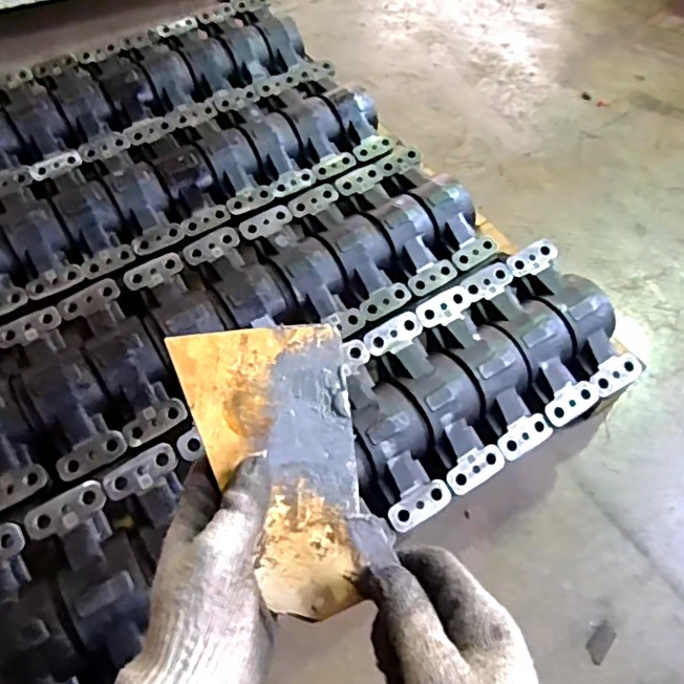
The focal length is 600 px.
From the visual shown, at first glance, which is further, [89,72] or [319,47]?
[319,47]

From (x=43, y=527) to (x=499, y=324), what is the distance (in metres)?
0.595

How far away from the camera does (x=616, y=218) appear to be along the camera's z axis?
3.770 feet

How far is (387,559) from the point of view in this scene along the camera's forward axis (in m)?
0.349

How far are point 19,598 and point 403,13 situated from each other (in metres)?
1.559

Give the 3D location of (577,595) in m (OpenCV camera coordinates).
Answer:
(0.304, 0.328, 0.792)

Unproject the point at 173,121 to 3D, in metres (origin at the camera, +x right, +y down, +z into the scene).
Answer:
(-0.294, -0.385, 1.025)

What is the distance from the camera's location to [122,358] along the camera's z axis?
2.460ft

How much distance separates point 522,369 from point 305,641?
44.4 cm

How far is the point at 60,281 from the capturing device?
883mm

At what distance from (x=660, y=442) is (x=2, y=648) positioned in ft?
2.904

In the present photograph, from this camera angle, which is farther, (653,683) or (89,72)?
(89,72)

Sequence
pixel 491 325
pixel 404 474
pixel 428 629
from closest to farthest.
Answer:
pixel 428 629 < pixel 404 474 < pixel 491 325

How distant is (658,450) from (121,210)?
0.897 m

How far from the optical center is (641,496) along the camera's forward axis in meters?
0.876

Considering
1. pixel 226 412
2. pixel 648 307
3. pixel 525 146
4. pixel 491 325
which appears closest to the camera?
pixel 226 412

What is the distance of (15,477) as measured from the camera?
0.695 metres

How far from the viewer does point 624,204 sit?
1169 millimetres

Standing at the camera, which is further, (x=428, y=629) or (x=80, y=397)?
(x=80, y=397)

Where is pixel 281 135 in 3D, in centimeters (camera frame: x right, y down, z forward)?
(-10.2, -34.7, 99.7)

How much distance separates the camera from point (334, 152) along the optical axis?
1.037m

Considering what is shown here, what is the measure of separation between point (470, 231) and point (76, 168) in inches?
25.23

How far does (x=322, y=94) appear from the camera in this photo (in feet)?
3.408
